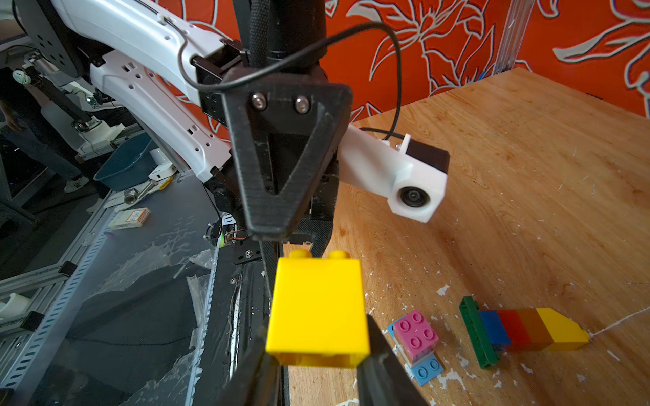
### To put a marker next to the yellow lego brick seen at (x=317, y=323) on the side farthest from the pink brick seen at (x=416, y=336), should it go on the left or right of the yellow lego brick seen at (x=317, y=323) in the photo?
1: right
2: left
2

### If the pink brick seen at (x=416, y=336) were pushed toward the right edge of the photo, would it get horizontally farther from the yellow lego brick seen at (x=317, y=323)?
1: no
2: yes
2

